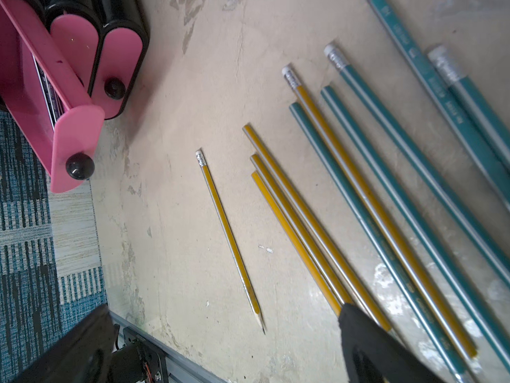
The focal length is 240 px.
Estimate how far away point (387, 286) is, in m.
0.146
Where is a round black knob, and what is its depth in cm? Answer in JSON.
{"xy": [80, 163], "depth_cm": 28.4}
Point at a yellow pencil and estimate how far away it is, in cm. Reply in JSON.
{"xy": [200, 155], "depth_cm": 27.2}
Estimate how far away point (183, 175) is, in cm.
31.0
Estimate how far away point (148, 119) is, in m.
0.371
